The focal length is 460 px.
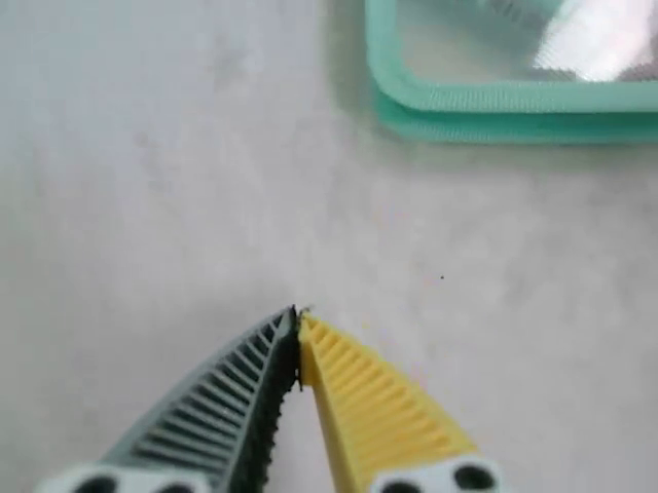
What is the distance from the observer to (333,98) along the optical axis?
0.182 m

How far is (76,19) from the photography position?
0.204 metres

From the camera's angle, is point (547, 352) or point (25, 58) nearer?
point (547, 352)

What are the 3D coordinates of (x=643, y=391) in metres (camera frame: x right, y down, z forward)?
(0.098, 0.047, 0.145)

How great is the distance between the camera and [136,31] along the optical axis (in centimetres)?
19.9

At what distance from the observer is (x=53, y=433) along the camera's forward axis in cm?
16.3

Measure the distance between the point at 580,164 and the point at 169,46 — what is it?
0.168 m

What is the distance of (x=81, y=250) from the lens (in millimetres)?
179

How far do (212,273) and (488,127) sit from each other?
4.48 inches

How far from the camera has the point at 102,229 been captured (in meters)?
0.181

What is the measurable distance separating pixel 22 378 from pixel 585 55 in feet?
0.782

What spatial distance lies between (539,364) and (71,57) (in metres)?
0.220

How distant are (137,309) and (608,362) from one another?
0.532ft

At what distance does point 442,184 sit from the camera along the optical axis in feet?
0.560

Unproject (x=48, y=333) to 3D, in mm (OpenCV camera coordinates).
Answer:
(-103, 34, 172)

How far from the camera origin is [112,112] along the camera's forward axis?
0.628 ft

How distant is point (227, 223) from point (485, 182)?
9.7 cm

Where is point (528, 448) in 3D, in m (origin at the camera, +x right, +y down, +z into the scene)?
(0.063, 0.065, 0.145)

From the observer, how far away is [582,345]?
152 millimetres
